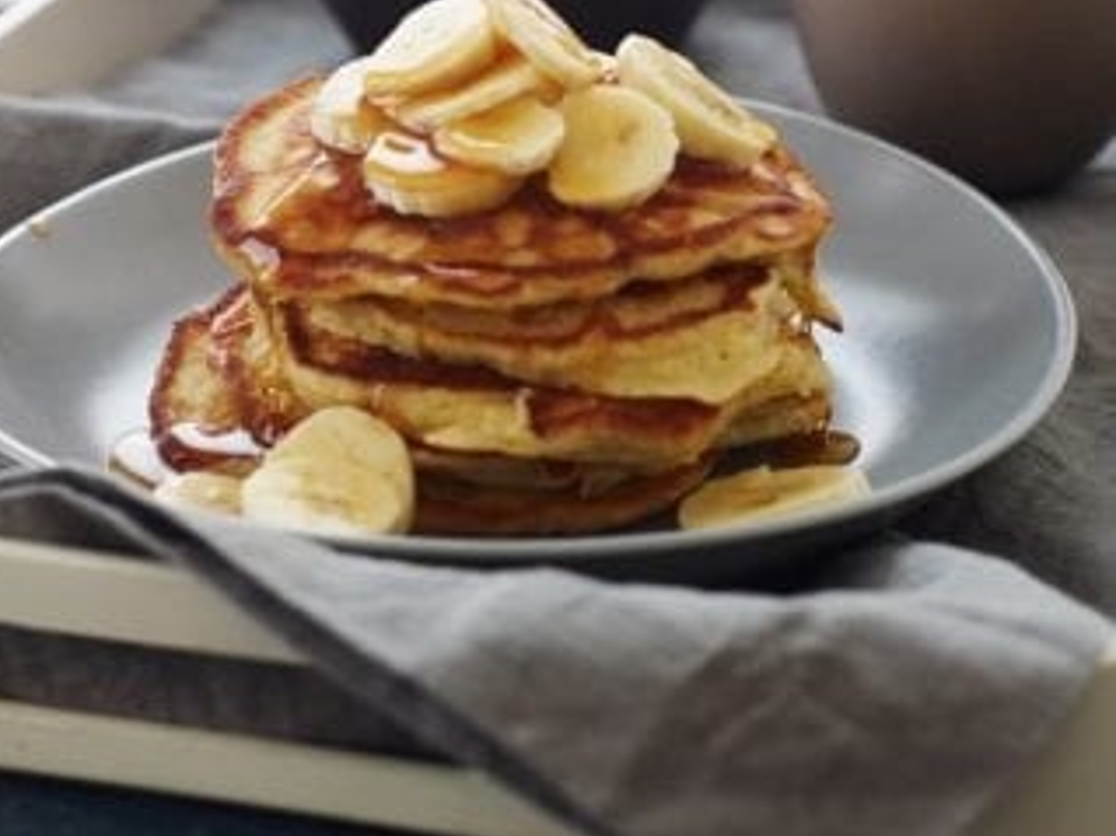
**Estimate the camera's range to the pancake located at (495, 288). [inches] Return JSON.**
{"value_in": 32.0}

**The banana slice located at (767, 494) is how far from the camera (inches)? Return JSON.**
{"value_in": 32.5}

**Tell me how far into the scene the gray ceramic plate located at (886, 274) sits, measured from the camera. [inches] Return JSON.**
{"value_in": 36.9}

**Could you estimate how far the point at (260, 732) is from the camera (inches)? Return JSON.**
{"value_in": 30.4}

